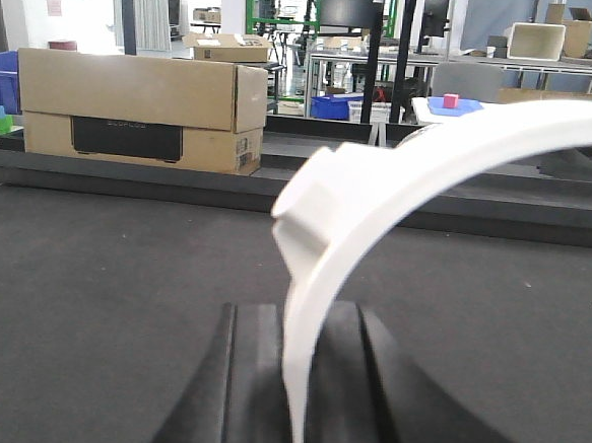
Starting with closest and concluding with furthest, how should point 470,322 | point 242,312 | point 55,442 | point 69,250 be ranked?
point 242,312 < point 55,442 < point 470,322 < point 69,250

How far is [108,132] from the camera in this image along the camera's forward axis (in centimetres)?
104.0

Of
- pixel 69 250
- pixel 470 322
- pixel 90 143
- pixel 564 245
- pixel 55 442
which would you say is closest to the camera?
pixel 55 442

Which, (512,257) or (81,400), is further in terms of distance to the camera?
(512,257)

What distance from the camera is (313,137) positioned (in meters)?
1.771

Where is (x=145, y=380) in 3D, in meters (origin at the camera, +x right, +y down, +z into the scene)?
(-0.170, 0.181, 0.584)

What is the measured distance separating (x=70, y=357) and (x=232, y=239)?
0.359m

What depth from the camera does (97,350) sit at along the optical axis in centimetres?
62.9

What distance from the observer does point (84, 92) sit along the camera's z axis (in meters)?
1.015

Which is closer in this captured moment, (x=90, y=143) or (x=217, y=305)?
(x=217, y=305)

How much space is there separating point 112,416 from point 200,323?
17.4 cm

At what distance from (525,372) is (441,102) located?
1.852 metres

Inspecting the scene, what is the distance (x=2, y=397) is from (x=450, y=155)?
2.002 feet

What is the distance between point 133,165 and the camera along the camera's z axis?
1.026 metres

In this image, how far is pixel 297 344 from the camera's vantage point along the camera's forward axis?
0.087 m

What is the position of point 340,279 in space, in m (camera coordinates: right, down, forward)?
(0.008, 0.010, 0.088)

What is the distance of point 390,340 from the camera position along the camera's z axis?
9.8 cm

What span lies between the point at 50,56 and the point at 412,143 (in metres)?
1.078

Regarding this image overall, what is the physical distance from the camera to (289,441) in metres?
0.077

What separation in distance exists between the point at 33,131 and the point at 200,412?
1142 millimetres

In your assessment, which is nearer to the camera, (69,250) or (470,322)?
(470,322)

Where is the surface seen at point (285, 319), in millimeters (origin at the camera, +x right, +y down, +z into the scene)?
(-2, 18, 91)

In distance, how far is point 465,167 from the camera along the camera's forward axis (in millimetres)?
86
